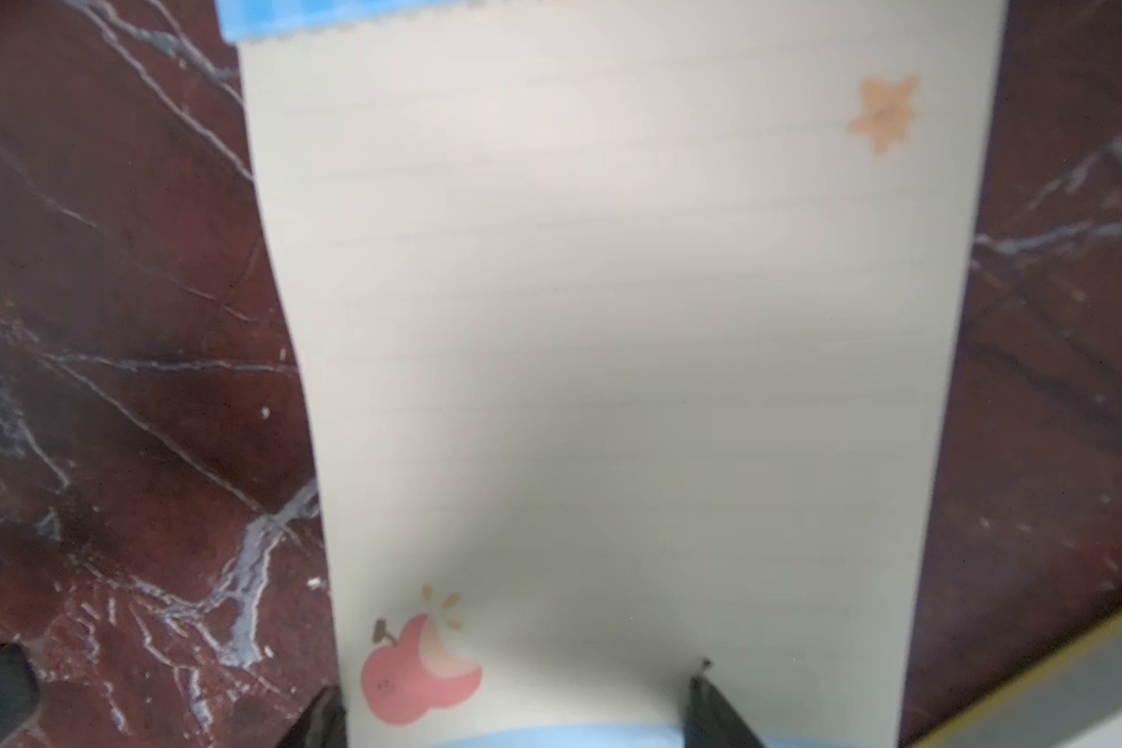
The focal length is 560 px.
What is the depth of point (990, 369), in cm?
8.5
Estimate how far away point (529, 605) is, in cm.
9.9
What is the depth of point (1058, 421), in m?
0.09
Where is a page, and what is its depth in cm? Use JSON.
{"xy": [617, 201], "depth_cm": 7.7}
